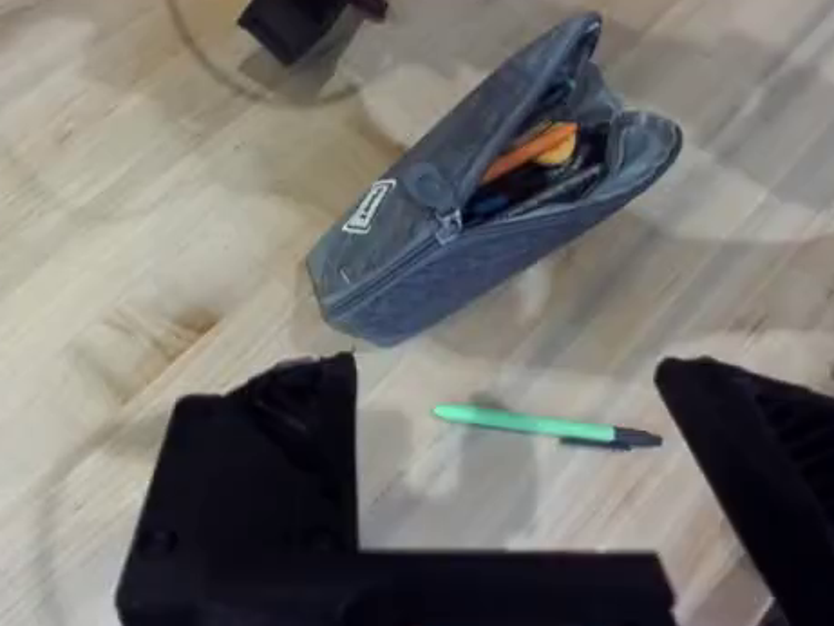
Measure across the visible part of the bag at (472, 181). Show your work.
Actual size ≈ 9.1 cm
Edge pixels: (434, 128), (530, 263)
Apparent size = √((530 - 434)² + (263 - 128)²) = 166 px
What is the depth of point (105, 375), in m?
0.372
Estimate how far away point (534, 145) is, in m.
0.404
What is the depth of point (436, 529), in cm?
38.4
